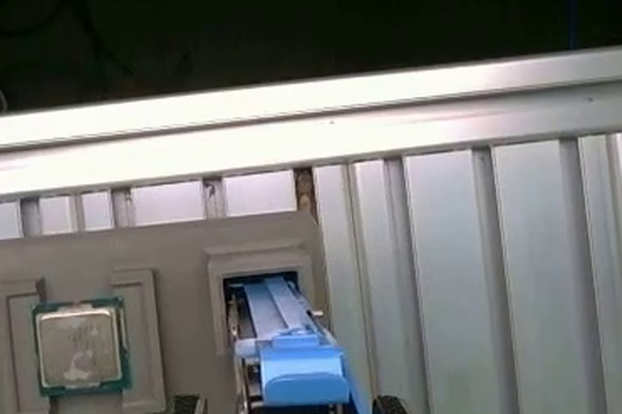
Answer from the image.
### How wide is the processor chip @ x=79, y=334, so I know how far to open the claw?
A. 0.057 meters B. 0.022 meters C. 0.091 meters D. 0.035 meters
D.

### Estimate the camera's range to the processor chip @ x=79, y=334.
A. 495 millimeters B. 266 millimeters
B.

